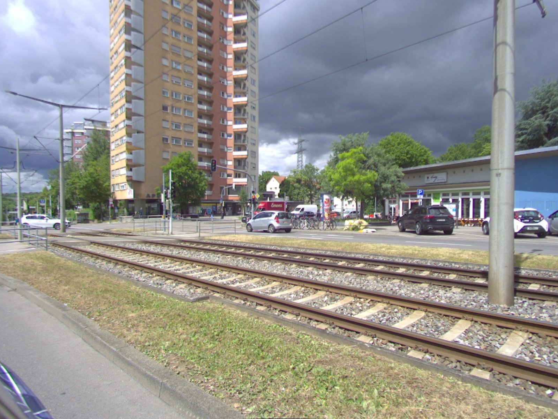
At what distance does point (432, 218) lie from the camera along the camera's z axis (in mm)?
20005

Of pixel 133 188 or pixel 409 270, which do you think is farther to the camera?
pixel 133 188

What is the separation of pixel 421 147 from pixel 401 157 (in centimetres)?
550

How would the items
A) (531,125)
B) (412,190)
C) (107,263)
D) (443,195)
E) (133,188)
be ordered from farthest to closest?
(133,188) > (531,125) > (412,190) > (443,195) > (107,263)

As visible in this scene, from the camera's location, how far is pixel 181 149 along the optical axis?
218 feet

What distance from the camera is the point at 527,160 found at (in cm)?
2679

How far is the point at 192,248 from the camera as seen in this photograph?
585 inches

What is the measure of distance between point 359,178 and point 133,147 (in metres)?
47.2

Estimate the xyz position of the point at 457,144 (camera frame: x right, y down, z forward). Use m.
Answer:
(35.36, -12.44, 67.95)

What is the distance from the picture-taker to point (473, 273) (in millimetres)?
8131

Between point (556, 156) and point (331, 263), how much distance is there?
23.8 metres

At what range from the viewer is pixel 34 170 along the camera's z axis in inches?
1811

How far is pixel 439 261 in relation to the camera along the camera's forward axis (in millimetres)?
9444

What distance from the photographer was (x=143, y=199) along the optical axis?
61449 millimetres

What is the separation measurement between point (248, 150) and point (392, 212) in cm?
4372

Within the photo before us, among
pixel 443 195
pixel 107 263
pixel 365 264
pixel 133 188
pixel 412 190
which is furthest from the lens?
pixel 133 188

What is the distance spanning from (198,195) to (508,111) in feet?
176

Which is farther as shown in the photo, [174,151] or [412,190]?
[174,151]

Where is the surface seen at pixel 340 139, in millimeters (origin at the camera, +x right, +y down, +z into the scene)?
(6372, -7064, 35906)

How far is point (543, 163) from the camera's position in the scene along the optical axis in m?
25.7

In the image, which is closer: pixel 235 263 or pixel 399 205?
pixel 235 263

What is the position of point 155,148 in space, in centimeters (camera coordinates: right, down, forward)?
(-2205, -1052, 6275)

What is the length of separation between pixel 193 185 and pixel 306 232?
114 feet
